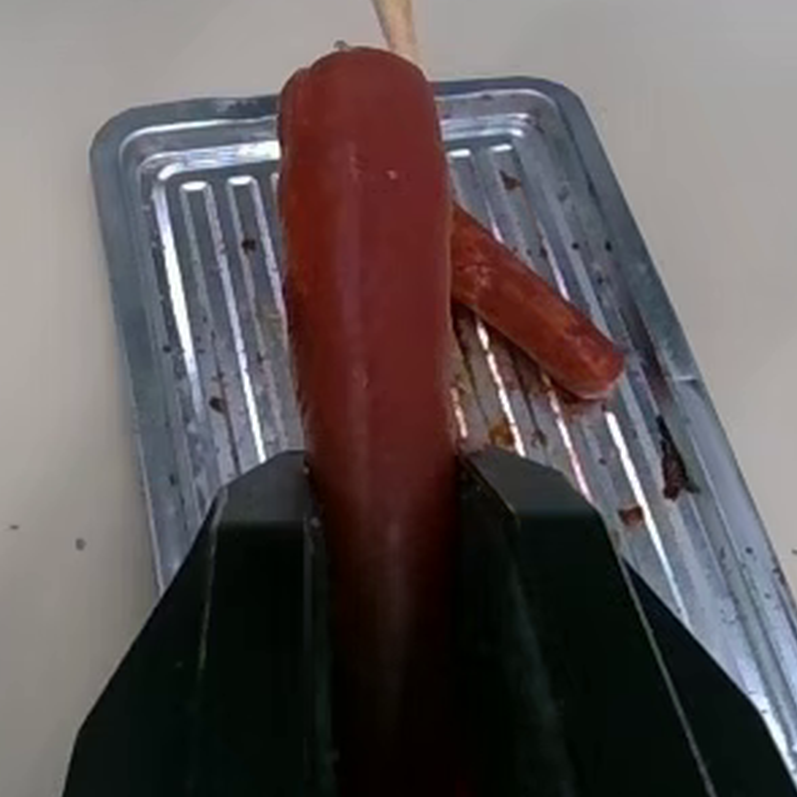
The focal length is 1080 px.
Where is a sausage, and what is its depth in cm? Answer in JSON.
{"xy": [494, 283], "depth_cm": 26.4}
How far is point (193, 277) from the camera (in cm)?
27.6
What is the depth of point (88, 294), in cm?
28.0
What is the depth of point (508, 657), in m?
0.071
